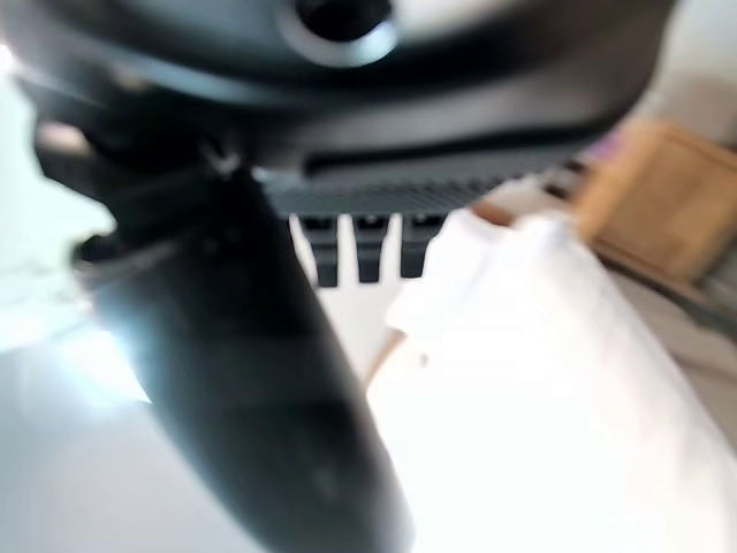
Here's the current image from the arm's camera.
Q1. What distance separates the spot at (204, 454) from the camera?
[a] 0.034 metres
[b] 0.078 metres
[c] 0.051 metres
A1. b

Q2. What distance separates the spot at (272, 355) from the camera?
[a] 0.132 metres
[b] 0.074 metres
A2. b

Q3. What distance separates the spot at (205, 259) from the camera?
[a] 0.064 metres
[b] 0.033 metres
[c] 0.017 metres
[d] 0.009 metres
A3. a

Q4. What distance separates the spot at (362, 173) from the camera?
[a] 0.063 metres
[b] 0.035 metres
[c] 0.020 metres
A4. a

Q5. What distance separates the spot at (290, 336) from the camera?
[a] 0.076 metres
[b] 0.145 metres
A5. a

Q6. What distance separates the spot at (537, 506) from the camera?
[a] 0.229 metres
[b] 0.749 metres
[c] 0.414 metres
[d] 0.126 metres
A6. c

